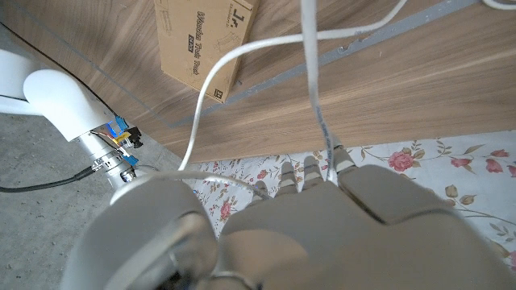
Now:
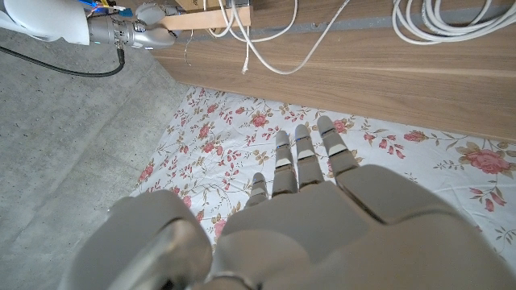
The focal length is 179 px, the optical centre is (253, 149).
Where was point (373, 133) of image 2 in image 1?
[464, 155]
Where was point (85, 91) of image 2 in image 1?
[91, 201]
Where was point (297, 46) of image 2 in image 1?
[321, 81]
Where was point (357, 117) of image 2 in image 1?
[423, 141]
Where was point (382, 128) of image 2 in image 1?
[473, 145]
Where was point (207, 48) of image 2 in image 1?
[214, 119]
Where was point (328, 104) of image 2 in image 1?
[374, 136]
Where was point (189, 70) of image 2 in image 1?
[199, 147]
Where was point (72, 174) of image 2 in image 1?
out of view
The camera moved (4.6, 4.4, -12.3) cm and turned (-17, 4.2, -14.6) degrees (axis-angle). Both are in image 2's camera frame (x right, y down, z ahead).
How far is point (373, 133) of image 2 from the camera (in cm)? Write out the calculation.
In image 1: (464, 155)
Lens distortion: small
Corrected for the turn = (464, 155) rotated by (17, -4.2, 14.6) degrees = (433, 151)
Shift in x = 433 - 373 = 60 px
Pixels from centre = 433 - 253 = 180 px
Depth = (focal length * move right - pixels from centre * move ahead) / shift = (179 * 4.6 - 180 * (-12.3)) / 60 = (823.4 - (-2214)) / 60 = 3037.4 / 60 = 50.6 cm
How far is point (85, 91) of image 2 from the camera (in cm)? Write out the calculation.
In image 1: (91, 201)
Lens distortion: small
Corrected for the turn = (91, 201) rotated by (17, -4.2, 14.6) degrees = (65, 102)
Shift in x = 65 - 85 = -20 px
Pixels from centre = 65 - 253 = -188 px
Depth = (focal length * move right - pixels from centre * move ahead) / shift = (179 * 4.6 - (-188) * (-12.3)) / (-20) = (823.4 - 2312.4) / (-20) = -1489 / (-20) = 74.5 cm
